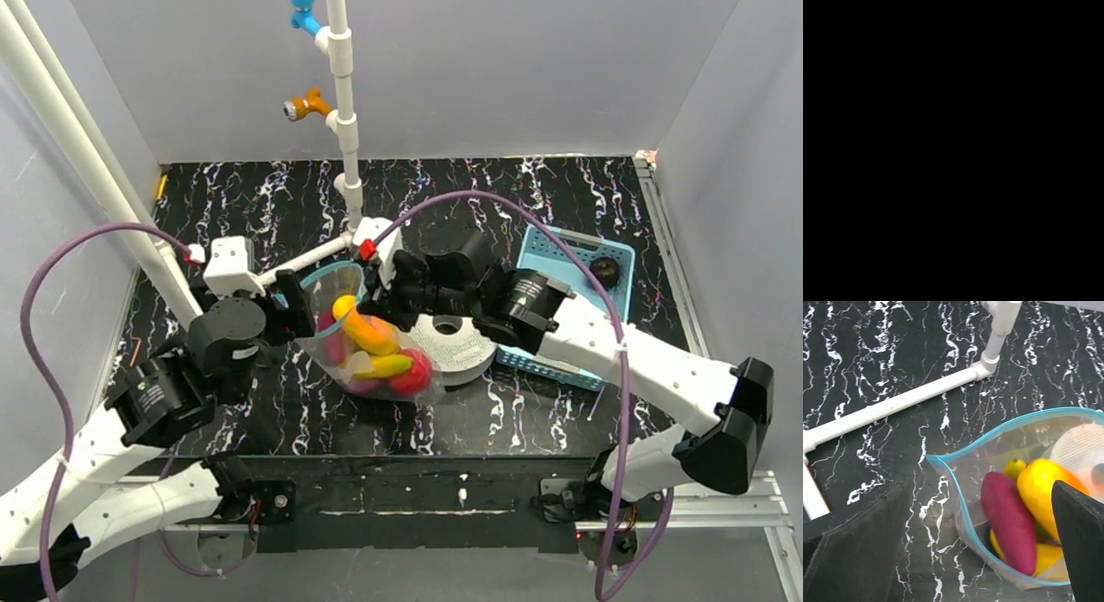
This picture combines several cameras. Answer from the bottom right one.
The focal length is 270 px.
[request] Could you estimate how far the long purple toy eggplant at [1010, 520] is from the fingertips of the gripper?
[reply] Roughly 13.6 centimetres.
